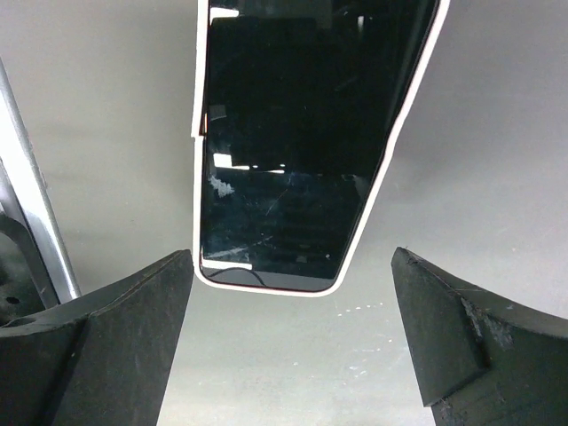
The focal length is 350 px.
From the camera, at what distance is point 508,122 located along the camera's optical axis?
0.141 m

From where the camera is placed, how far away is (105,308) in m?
0.085

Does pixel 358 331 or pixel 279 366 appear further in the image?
pixel 279 366

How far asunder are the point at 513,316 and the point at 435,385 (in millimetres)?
39

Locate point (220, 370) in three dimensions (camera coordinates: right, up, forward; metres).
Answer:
(-0.049, -0.114, 0.250)

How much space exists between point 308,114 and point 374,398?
257 millimetres

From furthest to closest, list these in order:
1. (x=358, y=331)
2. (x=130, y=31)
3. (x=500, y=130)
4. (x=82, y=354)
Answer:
(x=358, y=331) → (x=500, y=130) → (x=130, y=31) → (x=82, y=354)

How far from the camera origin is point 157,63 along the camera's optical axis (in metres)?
0.123

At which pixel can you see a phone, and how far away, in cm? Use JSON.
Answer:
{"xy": [293, 142], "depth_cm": 13.3}

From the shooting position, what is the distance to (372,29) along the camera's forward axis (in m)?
0.112

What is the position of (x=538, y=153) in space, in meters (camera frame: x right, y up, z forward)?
(0.110, 0.026, 0.151)

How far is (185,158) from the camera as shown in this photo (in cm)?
14.6

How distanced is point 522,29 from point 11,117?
19.0 centimetres

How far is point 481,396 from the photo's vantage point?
0.079 meters

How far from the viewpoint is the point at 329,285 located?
0.182m

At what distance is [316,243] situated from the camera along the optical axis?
6.46 inches

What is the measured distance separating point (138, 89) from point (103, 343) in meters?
0.090

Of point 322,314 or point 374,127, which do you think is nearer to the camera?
point 374,127
